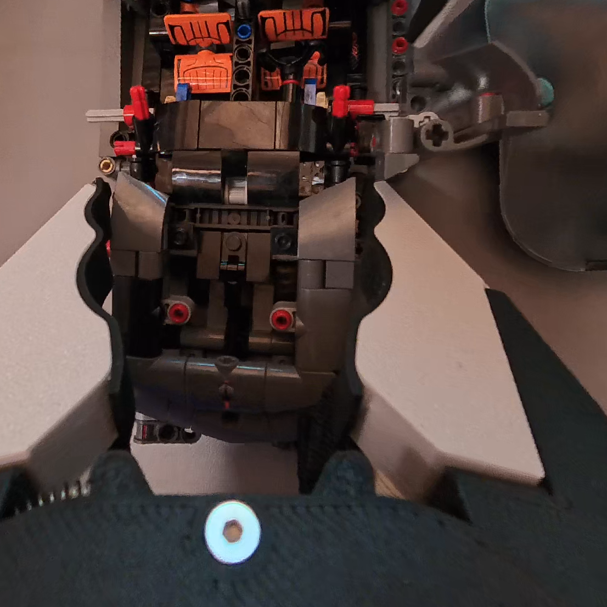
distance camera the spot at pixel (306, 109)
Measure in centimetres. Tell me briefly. Roughly 12.7 cm from the viewpoint.
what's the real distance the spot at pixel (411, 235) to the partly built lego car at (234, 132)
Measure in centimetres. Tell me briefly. Somewhere around 6.1 cm.
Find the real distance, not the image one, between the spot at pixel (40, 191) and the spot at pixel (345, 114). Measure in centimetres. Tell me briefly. Just about 13.1 cm.
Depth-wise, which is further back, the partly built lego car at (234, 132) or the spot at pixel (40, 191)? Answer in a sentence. The spot at pixel (40, 191) is deeper.
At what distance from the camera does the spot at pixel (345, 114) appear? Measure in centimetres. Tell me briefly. Roughly 13.3 cm.
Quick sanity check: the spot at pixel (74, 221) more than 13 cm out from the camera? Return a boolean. false
